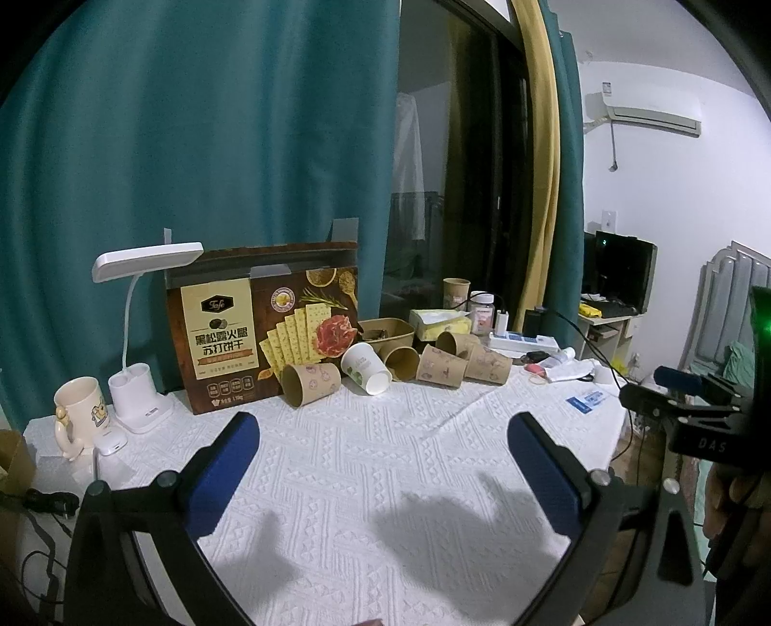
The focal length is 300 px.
Input: Is it true or false that the brown paper cup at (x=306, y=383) lies on the side of the white desk lamp opposite the left?
Output: true
Input: To reach the white desk lamp from the image centre, should the gripper move away from or towards the image's left edge?
Output: towards
